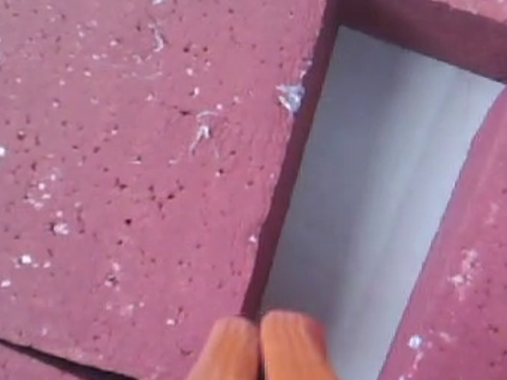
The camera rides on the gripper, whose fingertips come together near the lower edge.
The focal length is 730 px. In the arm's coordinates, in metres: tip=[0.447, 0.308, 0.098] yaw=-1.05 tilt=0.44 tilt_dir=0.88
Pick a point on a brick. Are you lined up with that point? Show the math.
Brick: at (48, 139)
Where the gripper would land: (315, 299)
Error right in the picture: about -0.069 m
Error up in the picture: about 0.045 m
Picture right, in the arm's axes = (cos(yaw), sin(yaw)) = (cos(-1.05), sin(-1.05)) = (0.498, -0.867)
Picture up, in the arm's axes = (-sin(yaw), cos(yaw)) = (0.867, 0.498)
Move = error right * picture right + error up * picture up = -0.069 * (0.498, -0.867) + 0.045 * (0.867, 0.498) = (0.005, 0.082) m
New position = tip + move = (0.447, 0.308) + (0.005, 0.082) = (0.452, 0.390) m
Distance to move = sqrt(0.005^2 + 0.082^2) = 0.082 m
Lined up (within 0.02 m)? 0.082 >= 0.02, so no
